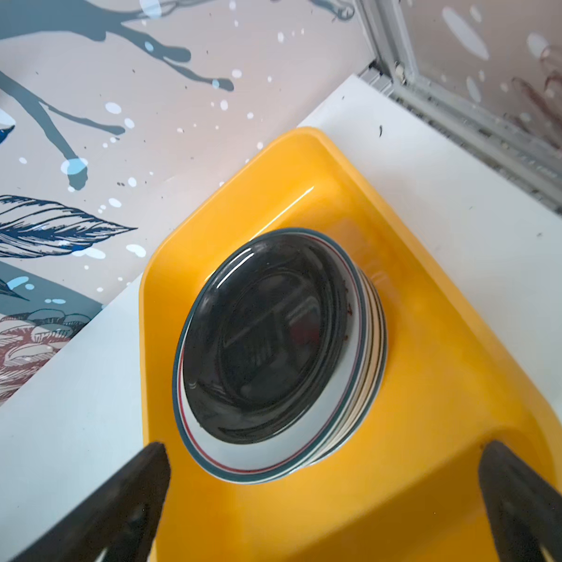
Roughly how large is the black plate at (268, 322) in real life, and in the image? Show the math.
Actual size ≈ 15.6 cm
Edges: (207, 431), (319, 244)
Size in pixels = √((319 − 207)² + (431 − 244)²) = 218 px
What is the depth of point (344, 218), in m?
0.329
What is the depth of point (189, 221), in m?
0.344
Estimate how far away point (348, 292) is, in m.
0.222
